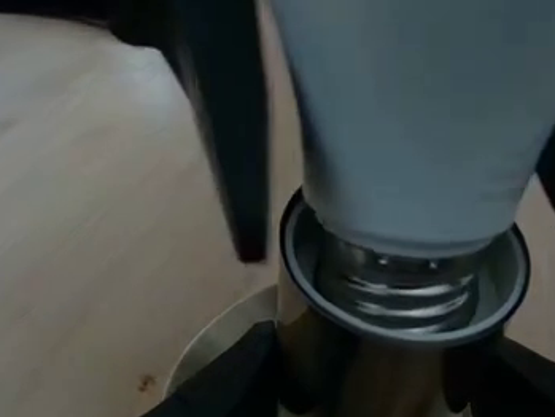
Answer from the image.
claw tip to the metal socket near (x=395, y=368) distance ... 30 mm
